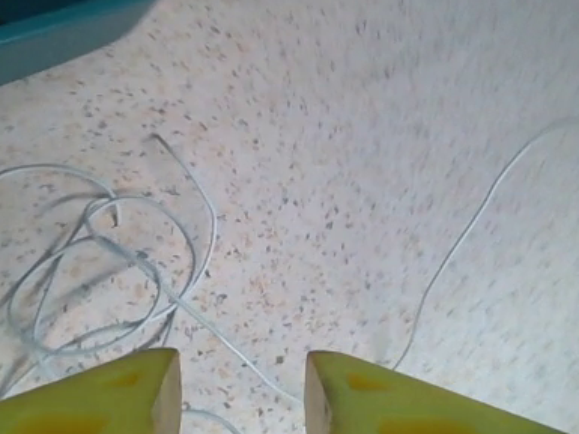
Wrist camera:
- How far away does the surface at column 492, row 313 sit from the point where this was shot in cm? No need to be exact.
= 33
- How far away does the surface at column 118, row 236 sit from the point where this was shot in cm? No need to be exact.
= 23
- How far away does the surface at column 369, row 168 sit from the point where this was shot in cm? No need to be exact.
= 32
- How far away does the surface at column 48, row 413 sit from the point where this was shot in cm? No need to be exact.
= 7
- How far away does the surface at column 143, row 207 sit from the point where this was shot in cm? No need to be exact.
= 24
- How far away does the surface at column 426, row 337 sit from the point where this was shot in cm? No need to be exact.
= 30
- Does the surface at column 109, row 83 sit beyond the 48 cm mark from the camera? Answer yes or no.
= no
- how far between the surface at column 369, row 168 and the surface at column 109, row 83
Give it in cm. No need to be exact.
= 14
